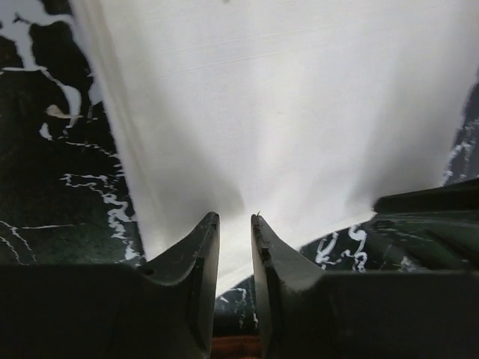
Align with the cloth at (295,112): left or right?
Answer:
right
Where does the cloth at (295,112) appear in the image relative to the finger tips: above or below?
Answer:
above
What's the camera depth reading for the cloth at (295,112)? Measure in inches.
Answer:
about 6.3 in
